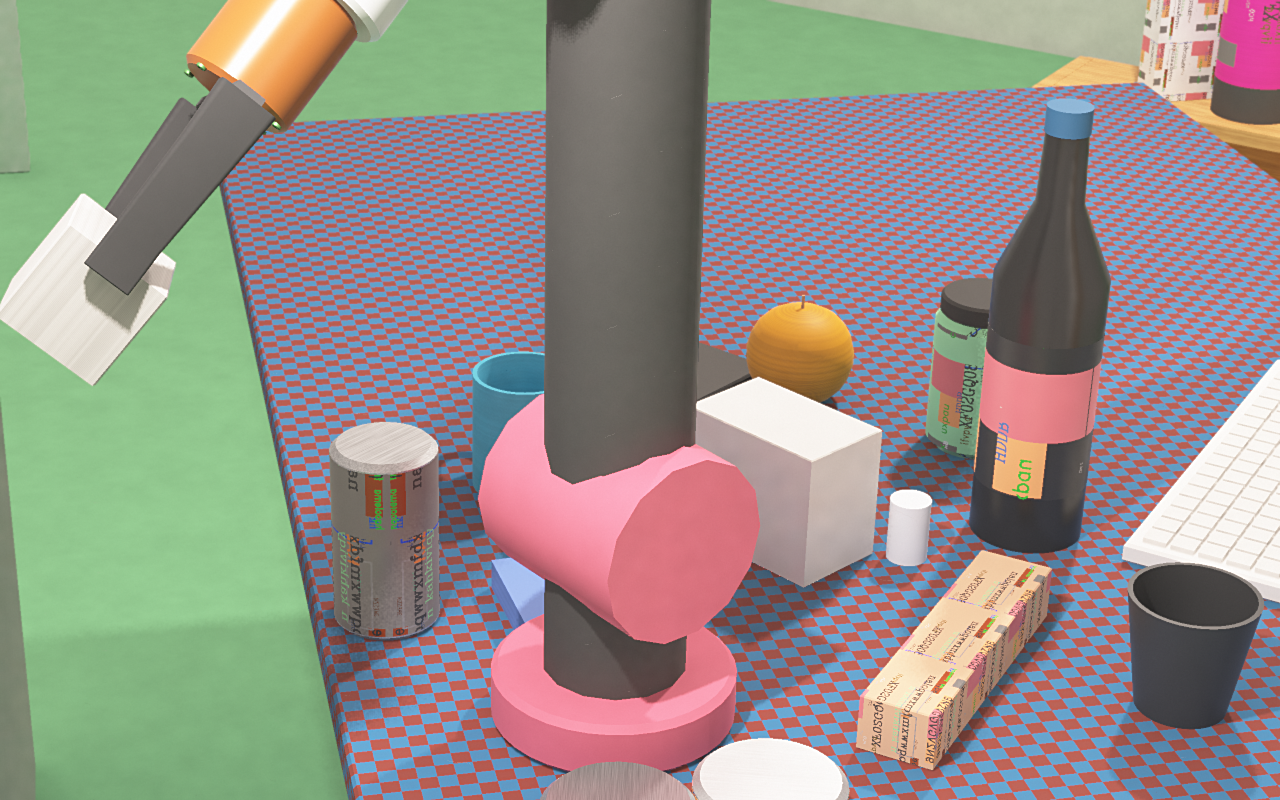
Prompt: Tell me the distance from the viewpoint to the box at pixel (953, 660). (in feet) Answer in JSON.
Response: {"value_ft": 5}

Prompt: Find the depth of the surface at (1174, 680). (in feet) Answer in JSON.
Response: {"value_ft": 5}

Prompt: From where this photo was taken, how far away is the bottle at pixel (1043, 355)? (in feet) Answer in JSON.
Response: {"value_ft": 5}

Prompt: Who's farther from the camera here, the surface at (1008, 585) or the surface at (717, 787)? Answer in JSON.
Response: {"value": "surface at (1008, 585)"}

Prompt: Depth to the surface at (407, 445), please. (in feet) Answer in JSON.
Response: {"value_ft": 5}

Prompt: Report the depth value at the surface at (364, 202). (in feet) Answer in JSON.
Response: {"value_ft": 7}

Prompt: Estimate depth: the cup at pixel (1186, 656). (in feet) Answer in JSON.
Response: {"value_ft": 5}

